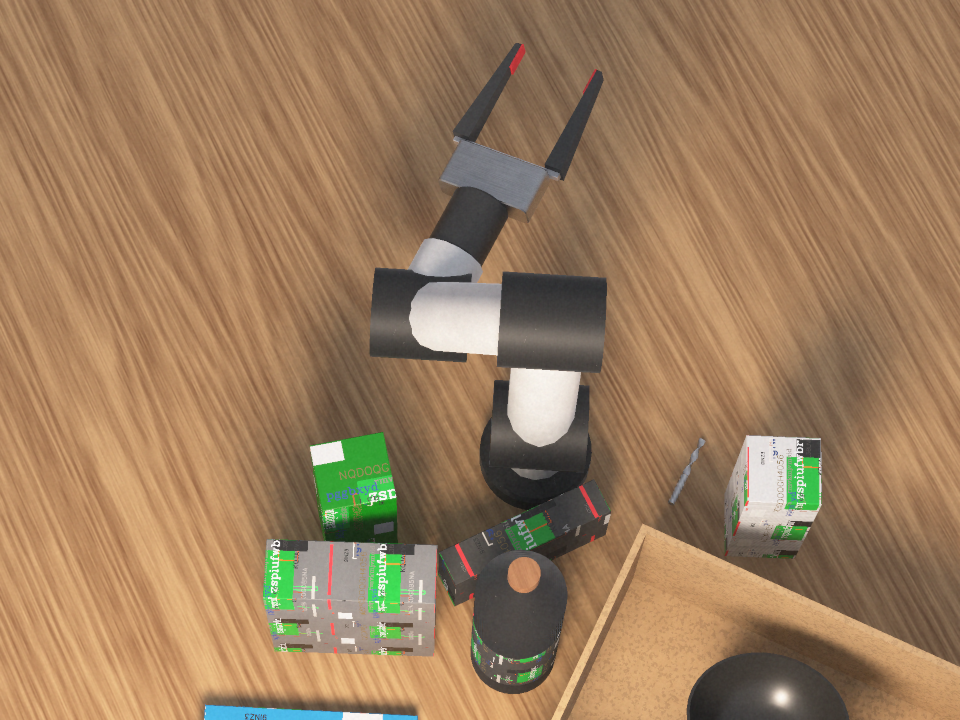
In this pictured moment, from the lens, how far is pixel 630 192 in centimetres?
285.5

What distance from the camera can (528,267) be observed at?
9.257ft

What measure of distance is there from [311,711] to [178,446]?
12.90 inches

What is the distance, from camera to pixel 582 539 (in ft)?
8.822

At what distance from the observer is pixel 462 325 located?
2481 mm

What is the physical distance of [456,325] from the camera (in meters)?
2.489

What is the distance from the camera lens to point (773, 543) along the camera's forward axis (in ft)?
8.739

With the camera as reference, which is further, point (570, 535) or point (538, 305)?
point (570, 535)

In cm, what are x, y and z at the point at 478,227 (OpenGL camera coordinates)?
(-0.2, 13.3, -260.3)

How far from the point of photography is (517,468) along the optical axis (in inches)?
104.26

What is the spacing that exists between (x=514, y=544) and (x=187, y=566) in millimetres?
349

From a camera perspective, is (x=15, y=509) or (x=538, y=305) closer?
(x=538, y=305)

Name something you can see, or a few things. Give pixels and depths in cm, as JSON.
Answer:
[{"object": "box", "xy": [529, 531], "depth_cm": 262.9}]

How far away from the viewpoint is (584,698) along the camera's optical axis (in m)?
2.657

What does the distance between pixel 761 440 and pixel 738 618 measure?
0.218 meters

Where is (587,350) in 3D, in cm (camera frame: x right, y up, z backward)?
(9.9, 0.9, -238.6)

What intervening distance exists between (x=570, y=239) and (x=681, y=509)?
32.7cm

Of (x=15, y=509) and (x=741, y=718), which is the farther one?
(x=15, y=509)
